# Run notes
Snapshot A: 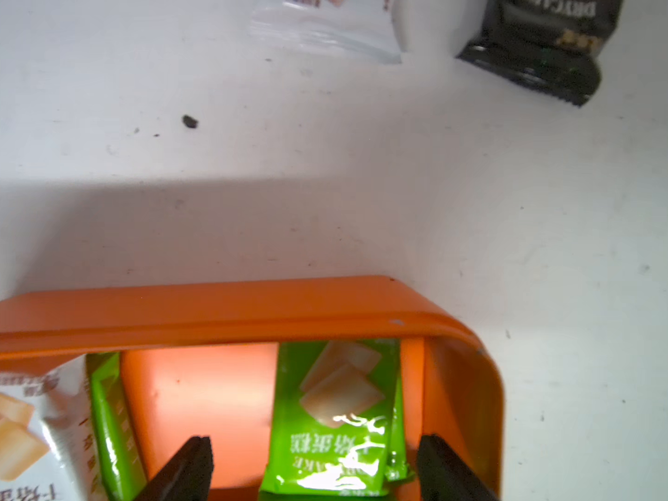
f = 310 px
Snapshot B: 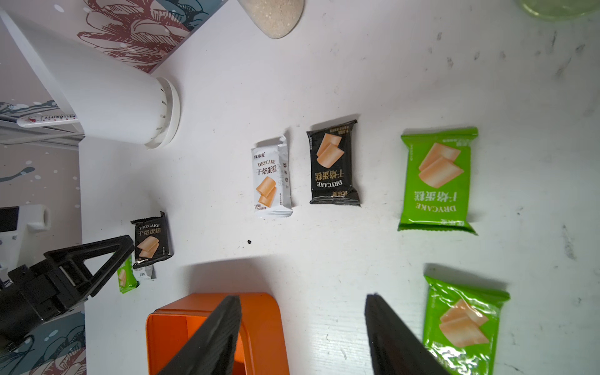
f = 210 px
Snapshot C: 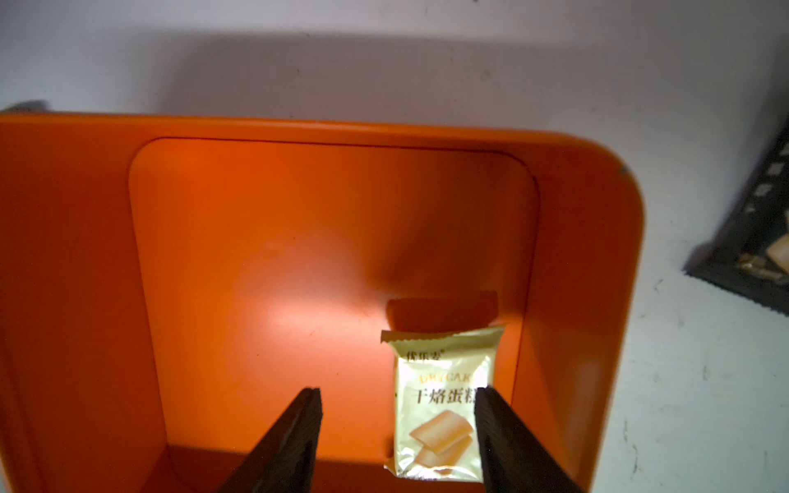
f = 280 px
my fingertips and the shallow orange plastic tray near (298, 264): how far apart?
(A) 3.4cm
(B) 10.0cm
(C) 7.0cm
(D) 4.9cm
(C)
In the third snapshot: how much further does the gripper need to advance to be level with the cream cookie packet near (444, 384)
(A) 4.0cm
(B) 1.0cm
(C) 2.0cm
(C)
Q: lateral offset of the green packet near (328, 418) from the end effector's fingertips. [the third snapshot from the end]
0.6cm to the right
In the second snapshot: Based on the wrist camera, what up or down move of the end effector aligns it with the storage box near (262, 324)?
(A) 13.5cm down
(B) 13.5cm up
(A)
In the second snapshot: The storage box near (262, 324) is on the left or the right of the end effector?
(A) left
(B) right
(A)
